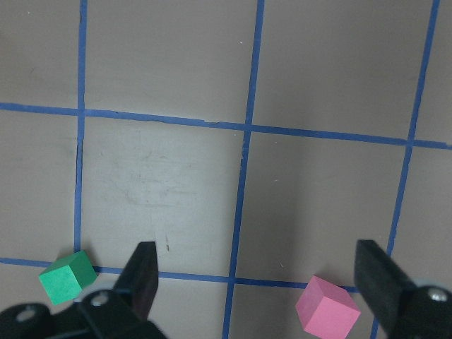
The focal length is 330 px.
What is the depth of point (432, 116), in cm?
47.7
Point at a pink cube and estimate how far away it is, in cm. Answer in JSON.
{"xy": [327, 308], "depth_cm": 46.1}
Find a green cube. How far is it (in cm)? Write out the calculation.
Position in the image: (67, 277)
Edge pixels: (59, 259), (77, 295)
Size in pixels = √((77 − 59)² + (295 − 259)²) = 40 px
Actual size ≈ 5.9 cm
Depth = focal length × actual size / size in pixels = 330 × 5.9 / 40 = 48.7 cm
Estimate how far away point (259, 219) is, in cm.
49.4
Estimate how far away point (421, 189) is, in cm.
49.4
